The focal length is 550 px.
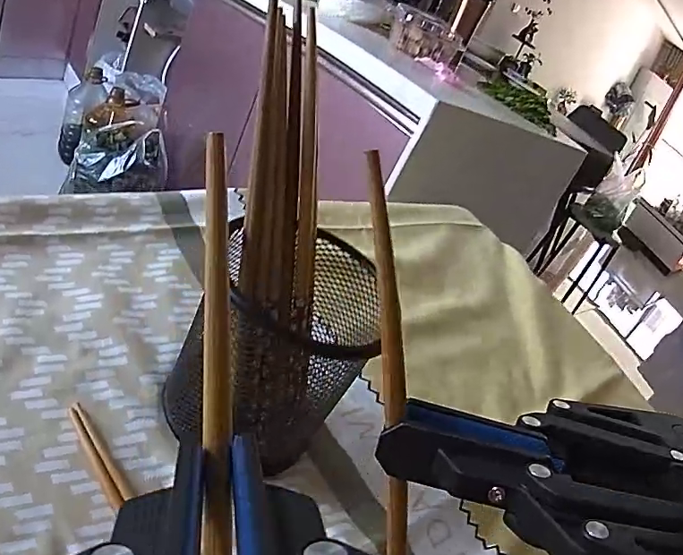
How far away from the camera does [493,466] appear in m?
0.149

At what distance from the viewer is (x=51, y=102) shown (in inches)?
77.07

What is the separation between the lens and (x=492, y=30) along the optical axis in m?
4.383

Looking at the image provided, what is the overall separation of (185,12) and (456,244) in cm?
123.9

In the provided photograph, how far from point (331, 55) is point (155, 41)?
944mm

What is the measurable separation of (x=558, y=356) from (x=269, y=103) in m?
0.384

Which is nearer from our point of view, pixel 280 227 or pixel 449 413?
pixel 449 413

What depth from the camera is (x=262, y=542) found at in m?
0.082

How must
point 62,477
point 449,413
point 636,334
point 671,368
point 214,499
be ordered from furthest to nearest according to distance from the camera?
point 636,334
point 671,368
point 62,477
point 449,413
point 214,499

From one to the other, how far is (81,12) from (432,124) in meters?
1.914

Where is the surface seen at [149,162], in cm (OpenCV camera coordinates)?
(-48.3, -30.3, 134.0)

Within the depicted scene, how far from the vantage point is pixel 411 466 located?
0.159 meters

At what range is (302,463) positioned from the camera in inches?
10.97

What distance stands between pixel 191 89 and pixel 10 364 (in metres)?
1.246

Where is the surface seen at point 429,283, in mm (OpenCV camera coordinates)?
(78, 5, 487)

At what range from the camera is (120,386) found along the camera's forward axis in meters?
0.259

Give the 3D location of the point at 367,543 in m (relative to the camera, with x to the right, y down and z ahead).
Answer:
(0.018, 0.132, 0.254)

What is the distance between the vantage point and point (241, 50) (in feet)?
3.768

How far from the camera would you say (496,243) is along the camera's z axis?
0.648m

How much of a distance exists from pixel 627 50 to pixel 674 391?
430.7 centimetres

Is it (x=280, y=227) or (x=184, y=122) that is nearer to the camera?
(x=280, y=227)

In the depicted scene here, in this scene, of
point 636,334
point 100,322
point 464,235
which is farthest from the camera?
point 636,334

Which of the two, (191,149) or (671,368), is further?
(671,368)
